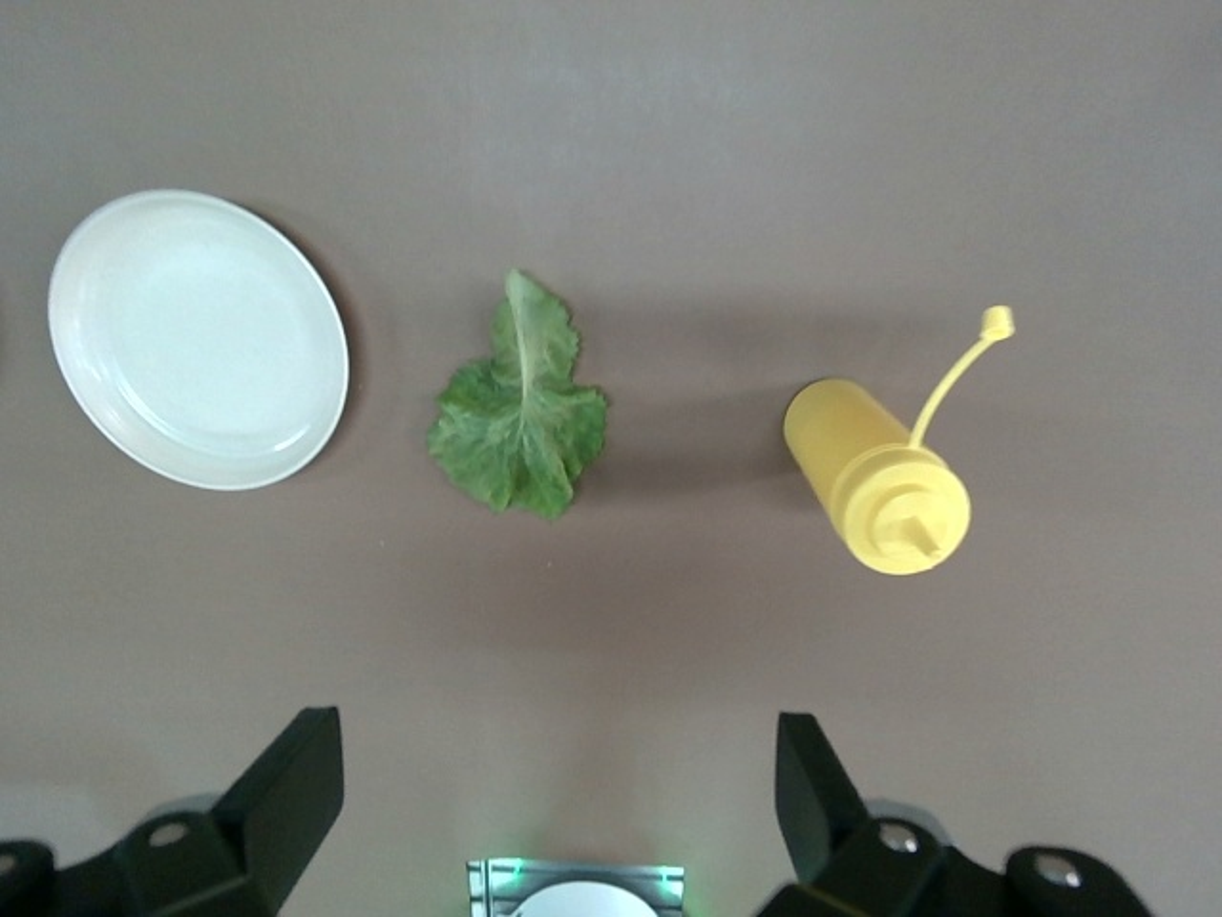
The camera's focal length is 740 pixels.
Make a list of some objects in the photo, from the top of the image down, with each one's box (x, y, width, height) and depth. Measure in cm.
1. white plate: [50, 191, 299, 298]; 50.5 cm
2. green lettuce leaf: [428, 269, 179, 251]; 50.9 cm
3. yellow squeeze bottle: [783, 306, 231, 269]; 28.4 cm

